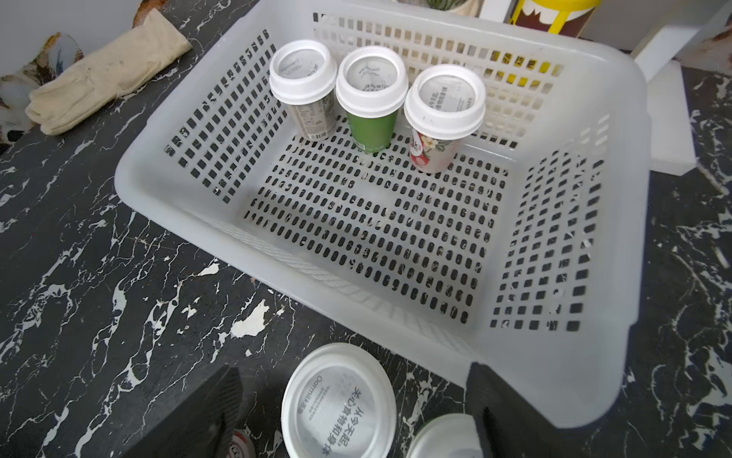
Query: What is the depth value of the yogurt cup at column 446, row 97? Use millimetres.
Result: The yogurt cup at column 446, row 97 sits about 231 millimetres away.
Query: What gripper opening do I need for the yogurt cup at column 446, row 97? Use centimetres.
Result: 6.5 centimetres or so.
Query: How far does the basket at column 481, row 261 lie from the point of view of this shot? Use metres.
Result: Around 0.249 metres.
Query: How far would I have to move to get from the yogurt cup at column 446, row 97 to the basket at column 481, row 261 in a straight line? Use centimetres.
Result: approx 14.7 centimetres
